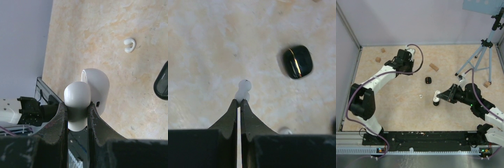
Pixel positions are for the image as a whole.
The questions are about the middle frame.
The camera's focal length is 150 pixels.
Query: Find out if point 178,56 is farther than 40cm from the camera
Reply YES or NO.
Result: NO
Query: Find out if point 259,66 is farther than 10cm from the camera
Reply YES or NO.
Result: YES
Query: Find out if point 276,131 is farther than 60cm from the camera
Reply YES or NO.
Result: NO
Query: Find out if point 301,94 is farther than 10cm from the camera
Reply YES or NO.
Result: YES
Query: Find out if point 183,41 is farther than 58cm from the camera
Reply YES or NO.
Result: NO
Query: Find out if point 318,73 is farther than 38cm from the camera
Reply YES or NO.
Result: NO
